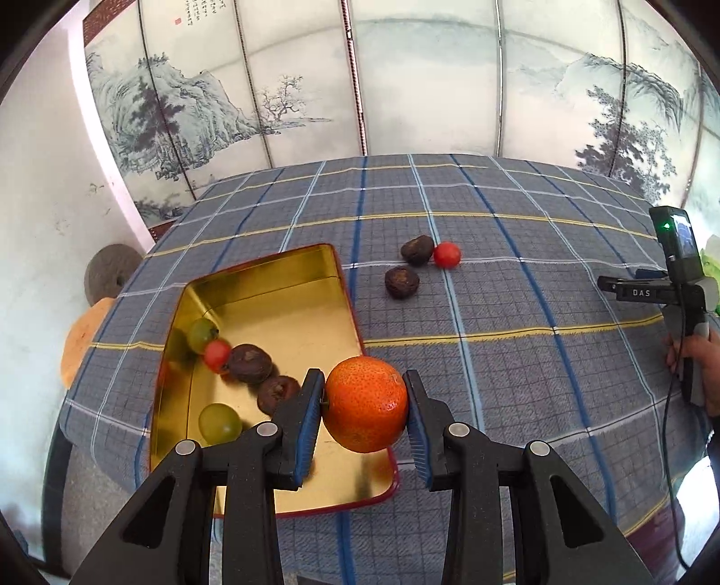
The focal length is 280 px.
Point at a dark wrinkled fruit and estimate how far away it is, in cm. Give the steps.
Location: (401, 281)
Endpoints: (384, 283), (419, 283)
Apparent size = 419 - 384 = 35 px
True size ≈ 3.4 cm
Depth = focal length * true size / apparent size = 280 * 3.4 / 35 = 27.2 cm
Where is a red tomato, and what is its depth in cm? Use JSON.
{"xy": [446, 254], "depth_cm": 28.6}
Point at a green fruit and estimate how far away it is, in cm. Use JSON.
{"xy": [218, 423], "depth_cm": 17.4}
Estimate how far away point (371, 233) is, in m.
0.364
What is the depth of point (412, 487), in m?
0.159
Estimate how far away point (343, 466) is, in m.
0.176
